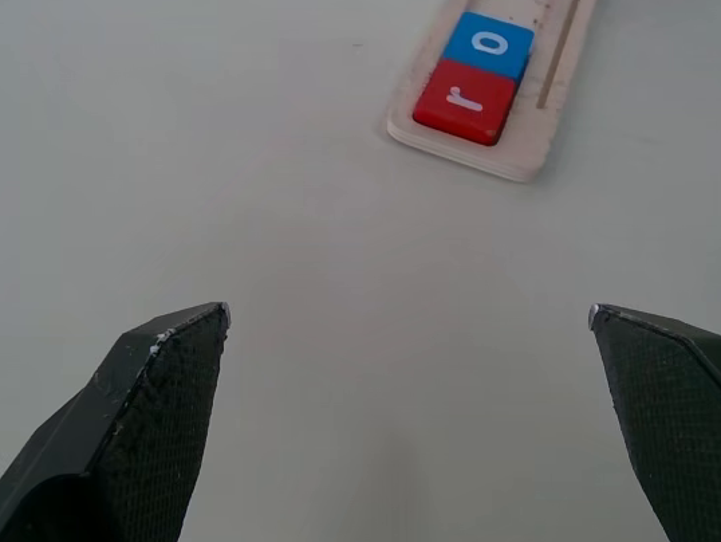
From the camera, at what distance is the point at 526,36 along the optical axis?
213mm

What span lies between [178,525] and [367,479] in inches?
2.29

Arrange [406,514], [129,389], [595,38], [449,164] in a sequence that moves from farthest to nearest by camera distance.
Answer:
1. [595,38]
2. [449,164]
3. [406,514]
4. [129,389]

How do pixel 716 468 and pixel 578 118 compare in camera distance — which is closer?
pixel 716 468

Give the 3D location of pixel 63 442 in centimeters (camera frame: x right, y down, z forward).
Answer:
(-3.3, 1.9, 5.8)

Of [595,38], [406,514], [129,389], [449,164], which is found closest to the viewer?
[129,389]

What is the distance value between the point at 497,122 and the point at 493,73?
0.082 ft

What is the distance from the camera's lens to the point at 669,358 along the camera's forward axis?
75 mm

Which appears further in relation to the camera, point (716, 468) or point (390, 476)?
point (390, 476)

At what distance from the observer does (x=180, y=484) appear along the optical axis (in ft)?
0.243

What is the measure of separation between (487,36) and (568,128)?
50 mm

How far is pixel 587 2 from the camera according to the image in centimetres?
23.6

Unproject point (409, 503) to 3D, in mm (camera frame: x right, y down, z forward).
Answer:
(11, 54, 121)

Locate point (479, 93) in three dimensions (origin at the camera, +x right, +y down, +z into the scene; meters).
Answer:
(0.044, -0.066, 0.198)

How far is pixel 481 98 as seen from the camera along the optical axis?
197 millimetres

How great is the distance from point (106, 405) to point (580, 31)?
0.238 m

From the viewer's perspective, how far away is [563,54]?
0.220 m

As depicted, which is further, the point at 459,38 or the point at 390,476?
the point at 459,38

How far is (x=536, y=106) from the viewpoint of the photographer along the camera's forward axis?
0.207m

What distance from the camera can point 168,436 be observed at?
71 millimetres

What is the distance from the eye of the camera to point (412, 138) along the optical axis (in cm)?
19.6

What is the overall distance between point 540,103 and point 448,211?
0.212 ft

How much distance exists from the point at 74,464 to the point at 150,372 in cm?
1.4
